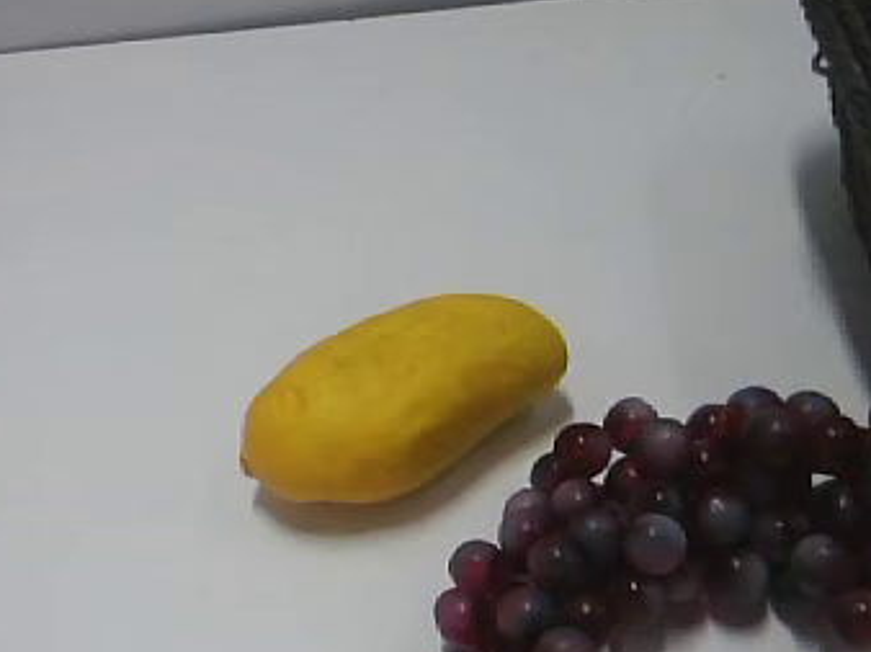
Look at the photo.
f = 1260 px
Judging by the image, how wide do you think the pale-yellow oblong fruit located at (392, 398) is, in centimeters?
6.2
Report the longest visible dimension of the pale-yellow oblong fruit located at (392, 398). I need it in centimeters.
12.7
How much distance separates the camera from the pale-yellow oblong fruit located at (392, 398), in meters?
0.449
